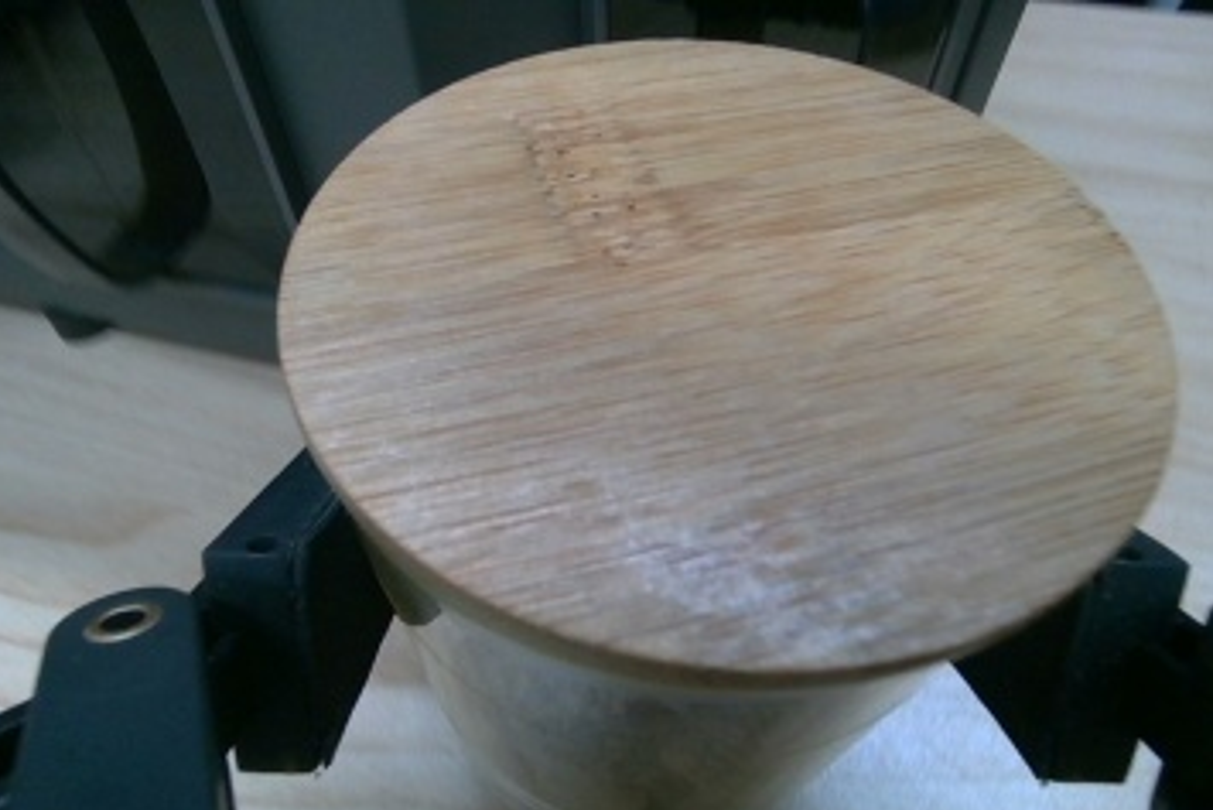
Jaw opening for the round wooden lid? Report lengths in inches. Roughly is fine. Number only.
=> 3
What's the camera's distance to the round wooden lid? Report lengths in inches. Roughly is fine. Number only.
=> 2
